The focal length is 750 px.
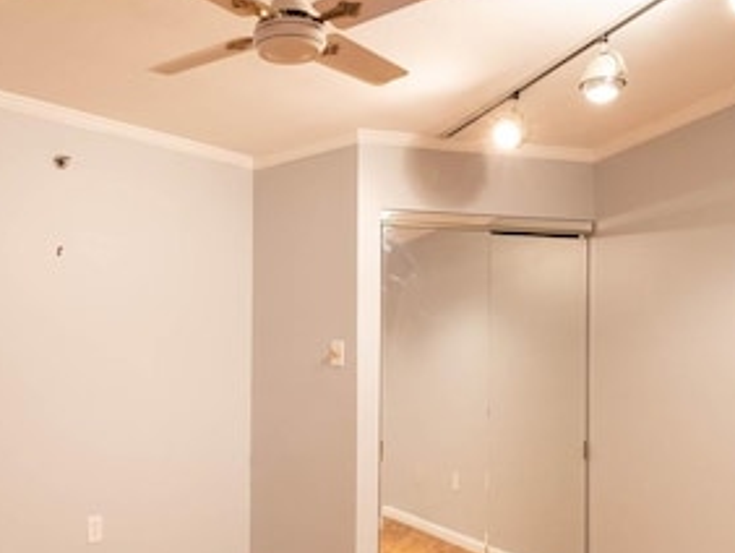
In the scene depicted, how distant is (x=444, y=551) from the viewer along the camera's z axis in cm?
426

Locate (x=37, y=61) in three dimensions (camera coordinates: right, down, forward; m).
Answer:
(-1.43, -0.91, 3.21)

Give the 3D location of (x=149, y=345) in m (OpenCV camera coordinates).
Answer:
(-1.23, 0.40, 4.05)

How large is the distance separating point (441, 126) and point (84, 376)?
234cm

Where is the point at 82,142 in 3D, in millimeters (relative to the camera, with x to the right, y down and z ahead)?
(-1509, -687, 3876)

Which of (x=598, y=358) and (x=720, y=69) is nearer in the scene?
(x=720, y=69)

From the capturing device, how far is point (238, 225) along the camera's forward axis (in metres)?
4.62

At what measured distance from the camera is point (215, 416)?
14.2 feet

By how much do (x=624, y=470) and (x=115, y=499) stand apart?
281 centimetres

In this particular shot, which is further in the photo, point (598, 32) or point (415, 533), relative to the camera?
point (415, 533)

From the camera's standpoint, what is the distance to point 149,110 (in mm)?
3852

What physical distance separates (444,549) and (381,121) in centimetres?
243

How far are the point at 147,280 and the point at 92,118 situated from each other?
888 mm

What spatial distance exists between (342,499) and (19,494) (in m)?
1.71

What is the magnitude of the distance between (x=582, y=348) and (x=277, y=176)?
2098mm

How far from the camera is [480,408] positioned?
4.47 meters

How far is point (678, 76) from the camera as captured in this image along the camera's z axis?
3699 mm

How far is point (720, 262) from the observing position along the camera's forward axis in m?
3.87

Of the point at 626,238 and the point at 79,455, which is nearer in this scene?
the point at 79,455

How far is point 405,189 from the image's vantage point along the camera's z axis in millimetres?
4367

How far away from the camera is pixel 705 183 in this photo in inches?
158
